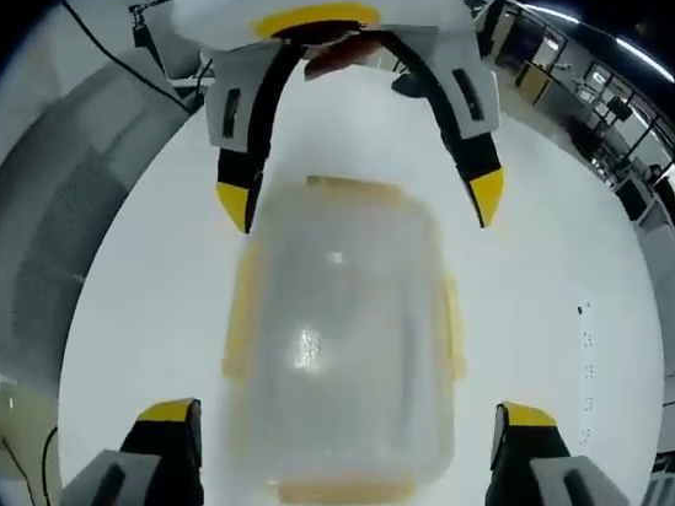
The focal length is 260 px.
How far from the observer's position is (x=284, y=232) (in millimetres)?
227

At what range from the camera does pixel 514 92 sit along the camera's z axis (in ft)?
9.423

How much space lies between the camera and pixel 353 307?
200mm

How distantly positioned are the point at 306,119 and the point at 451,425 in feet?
1.258

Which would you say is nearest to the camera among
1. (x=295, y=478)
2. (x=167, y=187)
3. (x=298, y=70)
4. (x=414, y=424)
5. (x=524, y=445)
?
(x=524, y=445)

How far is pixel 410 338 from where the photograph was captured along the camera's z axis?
192 millimetres

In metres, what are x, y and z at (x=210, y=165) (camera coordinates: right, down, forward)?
(-0.146, -0.105, 0.264)

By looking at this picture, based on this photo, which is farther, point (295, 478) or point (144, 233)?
point (144, 233)

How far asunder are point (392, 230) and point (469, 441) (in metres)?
0.204

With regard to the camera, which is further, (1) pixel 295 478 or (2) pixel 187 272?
(2) pixel 187 272

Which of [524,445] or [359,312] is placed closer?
[524,445]

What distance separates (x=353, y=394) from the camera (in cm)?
16.6

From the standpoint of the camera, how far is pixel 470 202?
0.277m

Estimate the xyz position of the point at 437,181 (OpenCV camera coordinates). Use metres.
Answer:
(0.117, -0.088, 0.286)

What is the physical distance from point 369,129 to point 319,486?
15.38 inches

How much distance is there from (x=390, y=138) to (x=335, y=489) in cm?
38.2

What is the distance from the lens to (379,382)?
0.172 metres

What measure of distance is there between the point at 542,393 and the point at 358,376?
200 mm

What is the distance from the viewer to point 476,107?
0.078 metres

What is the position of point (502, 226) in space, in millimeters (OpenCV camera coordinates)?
(197, -37, 267)

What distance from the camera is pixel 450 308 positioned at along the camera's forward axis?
20.8 centimetres

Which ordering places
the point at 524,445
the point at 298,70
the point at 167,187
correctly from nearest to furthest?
the point at 524,445
the point at 167,187
the point at 298,70

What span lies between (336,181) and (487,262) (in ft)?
0.587
